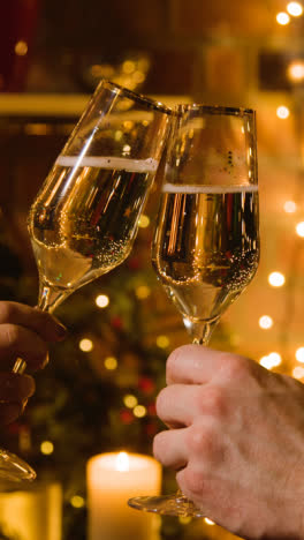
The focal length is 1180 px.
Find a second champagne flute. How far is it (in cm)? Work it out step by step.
Location: (205, 229)
Edges: (174, 512), (219, 107)
Span in pixels = √((219 - 174)² + (512 - 107)²) = 407 px
True span ≈ 22.5 cm
Depth = focal length × true span / span in pixels = 1180 × 22.5 / 407 = 65.2 cm
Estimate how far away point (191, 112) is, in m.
0.66
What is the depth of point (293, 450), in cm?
60.8
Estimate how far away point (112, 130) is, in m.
0.67
